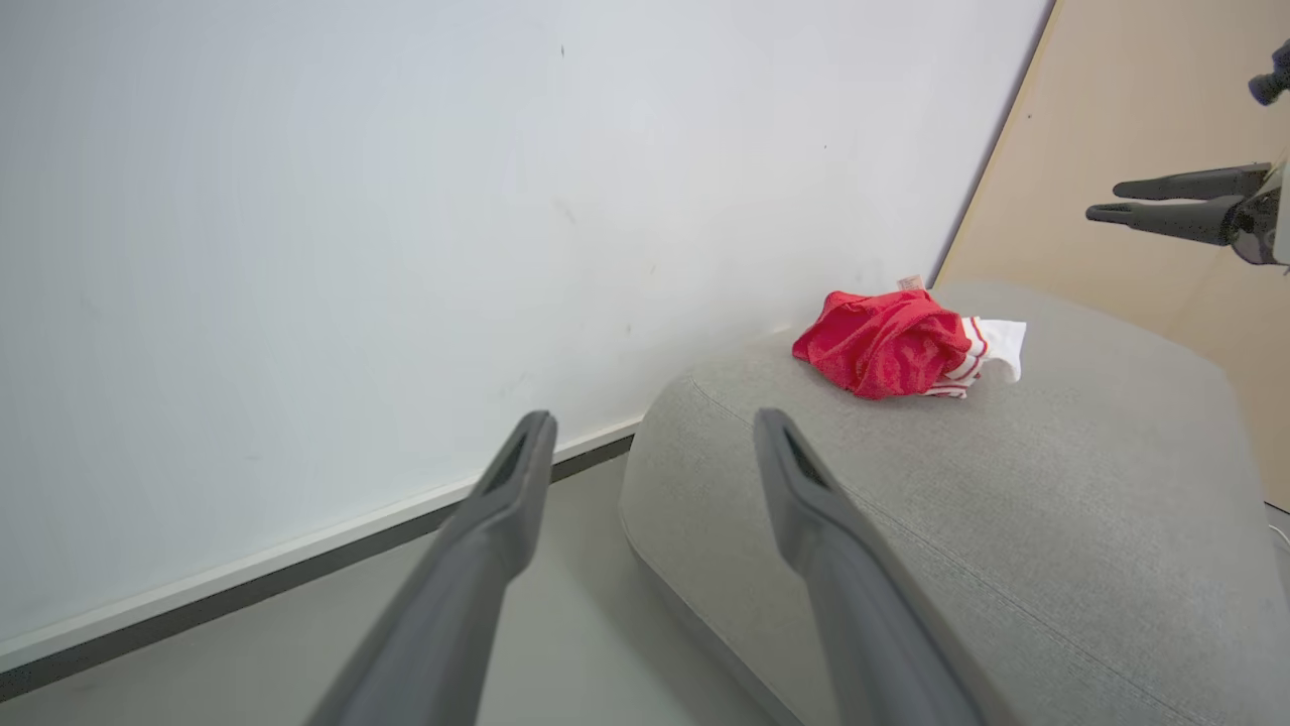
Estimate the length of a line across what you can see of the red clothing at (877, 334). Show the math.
Physical span ≈ 12.5 cm
Edges: (825, 300), (939, 376)
Span in pixels = √((939 − 825)² + (376 − 300)²) = 137 px
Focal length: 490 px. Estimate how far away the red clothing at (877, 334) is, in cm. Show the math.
Distance = focal length × physical span / span in pixels = 490 × 12.5 / 137 = 44.7 cm
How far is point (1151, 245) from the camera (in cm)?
114.6
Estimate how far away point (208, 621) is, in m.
0.524
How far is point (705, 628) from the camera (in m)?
0.535
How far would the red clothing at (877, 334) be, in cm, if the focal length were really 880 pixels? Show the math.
Distance = focal length × physical span / span in pixels = 880 × 12.5 / 137 = 80.3 cm
